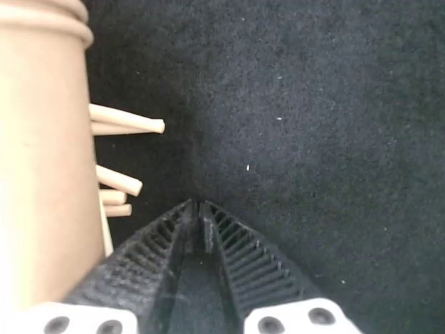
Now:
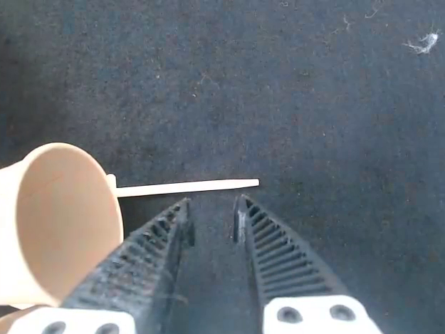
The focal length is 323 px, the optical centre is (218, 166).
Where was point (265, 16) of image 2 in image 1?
out of view
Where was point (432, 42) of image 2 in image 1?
out of view
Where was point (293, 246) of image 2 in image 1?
on the gripper
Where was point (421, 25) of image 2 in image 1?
out of view
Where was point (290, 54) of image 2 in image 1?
out of view
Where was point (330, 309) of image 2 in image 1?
on the gripper
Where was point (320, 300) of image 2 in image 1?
on the gripper
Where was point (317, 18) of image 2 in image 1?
out of view
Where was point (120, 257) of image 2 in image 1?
on the gripper
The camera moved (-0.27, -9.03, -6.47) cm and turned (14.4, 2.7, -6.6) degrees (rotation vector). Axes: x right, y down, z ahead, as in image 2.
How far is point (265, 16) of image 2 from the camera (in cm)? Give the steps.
Match in image 1: out of view, so can't triangulate
Depth ~ 22.7 cm
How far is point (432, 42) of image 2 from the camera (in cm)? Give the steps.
Match in image 1: out of view, so can't triangulate
Depth ~ 22.8 cm
